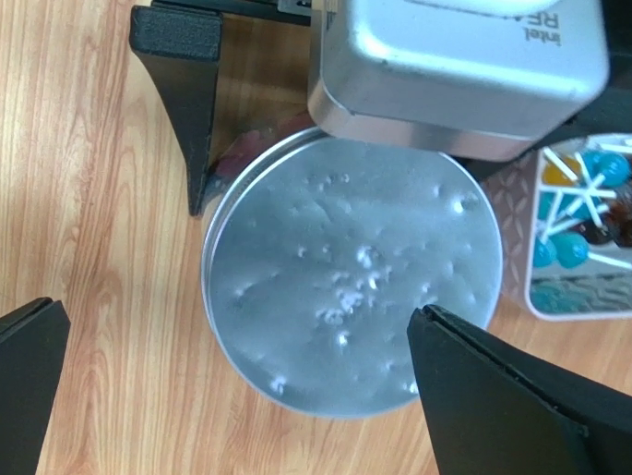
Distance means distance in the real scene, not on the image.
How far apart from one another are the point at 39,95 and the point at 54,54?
0.017 m

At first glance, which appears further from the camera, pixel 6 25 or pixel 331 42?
pixel 6 25

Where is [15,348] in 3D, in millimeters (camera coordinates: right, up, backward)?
(-59, -22, -110)

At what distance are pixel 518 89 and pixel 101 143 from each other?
0.188 metres

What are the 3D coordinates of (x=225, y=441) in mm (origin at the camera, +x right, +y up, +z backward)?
(-45, -100, -286)

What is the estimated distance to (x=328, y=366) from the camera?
0.170 meters

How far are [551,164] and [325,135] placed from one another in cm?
14.3

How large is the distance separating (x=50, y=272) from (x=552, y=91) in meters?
0.218

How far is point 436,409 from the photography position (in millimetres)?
134

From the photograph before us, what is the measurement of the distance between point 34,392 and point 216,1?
12.4 centimetres

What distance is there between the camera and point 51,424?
26.5 centimetres

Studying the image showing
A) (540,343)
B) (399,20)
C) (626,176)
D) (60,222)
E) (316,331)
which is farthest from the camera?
(540,343)

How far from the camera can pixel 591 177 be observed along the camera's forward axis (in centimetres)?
27.2

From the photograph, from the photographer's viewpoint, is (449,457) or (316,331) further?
(316,331)

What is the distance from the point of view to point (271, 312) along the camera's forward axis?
16.3cm

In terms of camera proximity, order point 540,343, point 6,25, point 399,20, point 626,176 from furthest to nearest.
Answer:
point 540,343, point 626,176, point 6,25, point 399,20

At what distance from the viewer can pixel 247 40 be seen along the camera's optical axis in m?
0.240

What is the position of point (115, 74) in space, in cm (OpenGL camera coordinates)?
(-8.1, 6.6, -23.2)

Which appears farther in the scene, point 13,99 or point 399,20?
point 13,99

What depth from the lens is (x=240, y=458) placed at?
290 mm

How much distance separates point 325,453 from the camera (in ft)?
0.978

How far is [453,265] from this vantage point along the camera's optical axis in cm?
17.2
